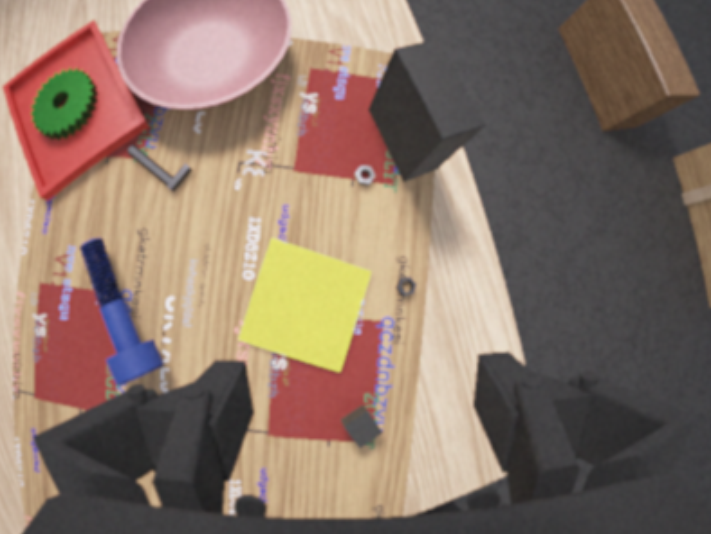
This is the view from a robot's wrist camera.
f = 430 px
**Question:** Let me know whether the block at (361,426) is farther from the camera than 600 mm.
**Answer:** No.

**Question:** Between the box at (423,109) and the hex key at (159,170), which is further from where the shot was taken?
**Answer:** The hex key.

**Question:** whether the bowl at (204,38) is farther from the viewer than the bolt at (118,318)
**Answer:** Yes.

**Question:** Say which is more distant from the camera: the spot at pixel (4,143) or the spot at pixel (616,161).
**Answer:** The spot at pixel (616,161).

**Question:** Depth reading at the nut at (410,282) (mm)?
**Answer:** 310 mm.

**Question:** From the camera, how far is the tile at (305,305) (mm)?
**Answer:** 297 mm.

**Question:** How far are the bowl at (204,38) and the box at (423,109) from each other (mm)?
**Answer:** 202 mm.

